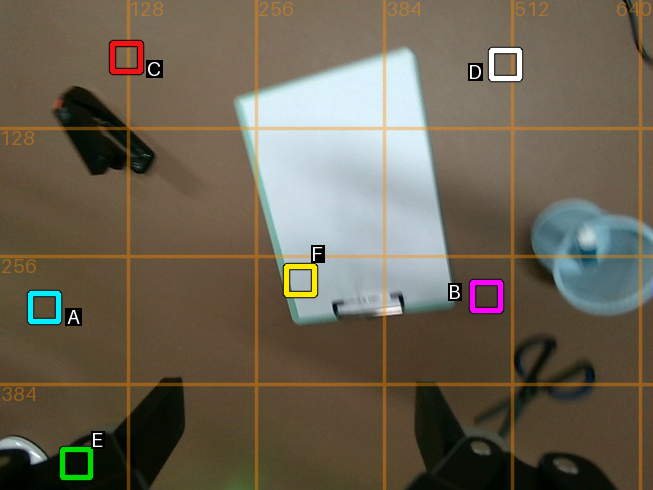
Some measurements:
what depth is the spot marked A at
I'd say 0.666 m.

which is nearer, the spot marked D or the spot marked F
The spot marked D is closest.

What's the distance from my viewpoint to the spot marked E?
The spot marked E sits about 0.099 m away.

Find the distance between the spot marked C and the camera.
I'd estimate 0.514 m.

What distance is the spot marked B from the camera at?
It's about 0.492 m away.

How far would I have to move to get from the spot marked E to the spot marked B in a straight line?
It's about 0.471 m.

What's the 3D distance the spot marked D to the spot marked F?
roughly 0.354 m

